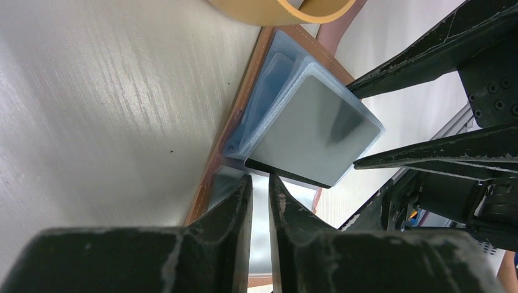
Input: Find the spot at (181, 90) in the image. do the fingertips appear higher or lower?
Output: lower
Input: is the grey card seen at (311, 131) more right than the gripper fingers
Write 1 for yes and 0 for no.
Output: 1
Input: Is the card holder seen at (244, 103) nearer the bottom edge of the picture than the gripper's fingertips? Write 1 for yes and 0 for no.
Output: 0
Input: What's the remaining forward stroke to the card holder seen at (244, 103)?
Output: roughly 25 millimetres
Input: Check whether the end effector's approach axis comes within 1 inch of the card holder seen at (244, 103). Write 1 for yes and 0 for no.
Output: 0
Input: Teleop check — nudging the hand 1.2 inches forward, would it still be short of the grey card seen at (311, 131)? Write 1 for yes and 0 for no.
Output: 0
